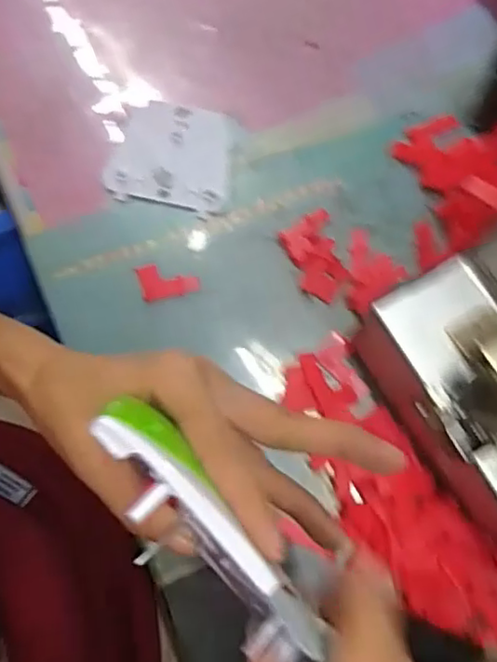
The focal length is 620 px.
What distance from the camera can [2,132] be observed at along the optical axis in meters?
0.417

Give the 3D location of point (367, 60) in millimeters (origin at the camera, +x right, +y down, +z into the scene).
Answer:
(82, -189, 426)

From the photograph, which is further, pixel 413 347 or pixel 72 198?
pixel 72 198

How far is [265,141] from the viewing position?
412 millimetres

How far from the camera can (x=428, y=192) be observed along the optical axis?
1.306 ft

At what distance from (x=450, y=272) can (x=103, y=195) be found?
8.91 inches

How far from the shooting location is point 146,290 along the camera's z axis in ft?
1.284

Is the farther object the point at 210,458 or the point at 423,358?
the point at 423,358

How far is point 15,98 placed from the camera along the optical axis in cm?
42.5

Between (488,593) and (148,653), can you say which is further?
(148,653)

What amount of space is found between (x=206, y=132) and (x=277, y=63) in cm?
8.1

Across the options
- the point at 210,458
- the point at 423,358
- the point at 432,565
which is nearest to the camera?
the point at 210,458

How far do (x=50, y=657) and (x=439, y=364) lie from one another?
33.1 centimetres

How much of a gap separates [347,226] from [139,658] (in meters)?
0.341

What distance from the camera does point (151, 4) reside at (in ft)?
1.447

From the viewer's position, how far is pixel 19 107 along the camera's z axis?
42.2 centimetres

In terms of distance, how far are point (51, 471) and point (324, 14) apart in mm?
409

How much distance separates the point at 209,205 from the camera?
1.307 ft

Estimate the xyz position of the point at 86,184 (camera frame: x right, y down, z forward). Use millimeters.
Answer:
(-109, -98, 403)

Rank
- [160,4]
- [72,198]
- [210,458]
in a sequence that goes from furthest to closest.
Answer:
1. [160,4]
2. [72,198]
3. [210,458]

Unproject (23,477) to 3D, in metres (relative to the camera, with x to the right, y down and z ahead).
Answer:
(-0.181, 0.118, 0.491)

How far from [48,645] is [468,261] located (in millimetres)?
372

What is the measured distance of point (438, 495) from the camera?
34.4cm
